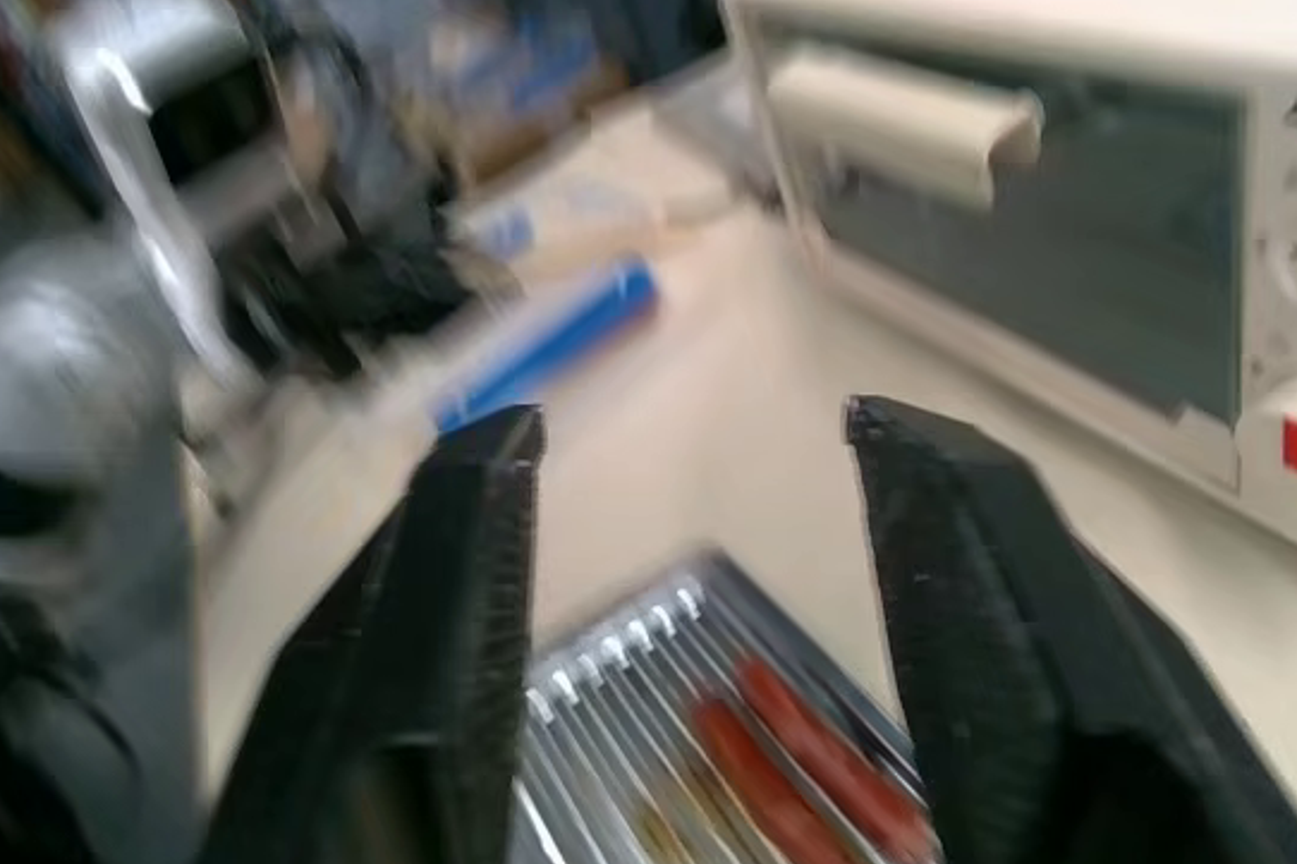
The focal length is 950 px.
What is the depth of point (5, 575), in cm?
38.1
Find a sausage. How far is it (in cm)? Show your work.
Location: (862, 791)
Edge pixels: (737, 667), (928, 858)
Apparent size = √((928 - 737)² + (858 - 667)²) = 270 px
Actual size ≈ 9.4 cm
Distance from the camera = focal length × actual size / apparent size = 950 × 9.4 / 270 = 33.1 cm
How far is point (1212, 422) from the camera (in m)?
0.324
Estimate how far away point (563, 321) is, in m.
0.544
